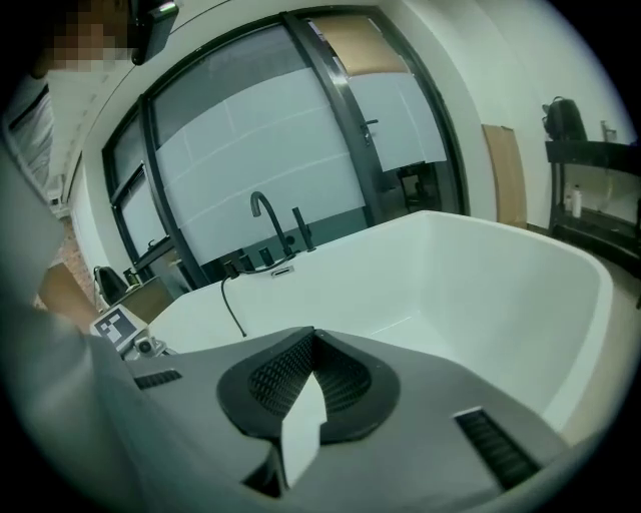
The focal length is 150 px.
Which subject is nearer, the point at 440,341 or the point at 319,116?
the point at 440,341

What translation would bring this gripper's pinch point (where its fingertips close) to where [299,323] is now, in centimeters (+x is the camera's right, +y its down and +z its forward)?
(-7.6, 25.4, 54.2)

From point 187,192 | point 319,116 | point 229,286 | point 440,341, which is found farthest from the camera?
point 187,192

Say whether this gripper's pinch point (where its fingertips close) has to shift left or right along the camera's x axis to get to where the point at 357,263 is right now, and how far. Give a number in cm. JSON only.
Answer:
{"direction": "right", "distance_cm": 16.1}

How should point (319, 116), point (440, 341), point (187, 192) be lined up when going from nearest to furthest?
point (440, 341) < point (319, 116) < point (187, 192)

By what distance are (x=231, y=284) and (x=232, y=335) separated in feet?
0.957

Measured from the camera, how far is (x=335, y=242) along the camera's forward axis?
59.2cm

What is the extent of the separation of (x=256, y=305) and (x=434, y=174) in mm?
1418

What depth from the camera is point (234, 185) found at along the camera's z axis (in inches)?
37.09

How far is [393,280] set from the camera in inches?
23.47

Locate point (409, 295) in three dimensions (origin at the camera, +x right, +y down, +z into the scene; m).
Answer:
(0.406, 0.178, 0.606)

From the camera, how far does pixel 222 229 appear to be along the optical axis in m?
1.053

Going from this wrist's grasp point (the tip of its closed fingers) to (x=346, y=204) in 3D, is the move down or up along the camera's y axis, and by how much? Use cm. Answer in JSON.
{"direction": "up", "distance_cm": 40.0}

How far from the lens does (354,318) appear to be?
0.634 metres

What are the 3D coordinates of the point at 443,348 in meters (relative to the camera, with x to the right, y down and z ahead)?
(0.471, 0.351, 0.420)

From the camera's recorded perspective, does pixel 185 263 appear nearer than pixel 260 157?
No

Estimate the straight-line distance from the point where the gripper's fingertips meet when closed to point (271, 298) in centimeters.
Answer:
57.7

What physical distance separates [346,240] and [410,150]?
883 millimetres

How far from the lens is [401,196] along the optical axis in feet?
3.100

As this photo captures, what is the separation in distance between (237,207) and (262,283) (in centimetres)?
69.0

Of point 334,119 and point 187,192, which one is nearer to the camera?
point 334,119

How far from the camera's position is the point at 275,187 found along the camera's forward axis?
957 millimetres

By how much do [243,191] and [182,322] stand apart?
3.025ft

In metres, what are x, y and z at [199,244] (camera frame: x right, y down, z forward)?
(-1.003, -0.087, 1.091)

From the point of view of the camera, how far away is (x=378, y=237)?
568 mm

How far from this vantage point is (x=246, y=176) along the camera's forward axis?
3.031ft

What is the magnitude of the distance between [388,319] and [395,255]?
294 mm
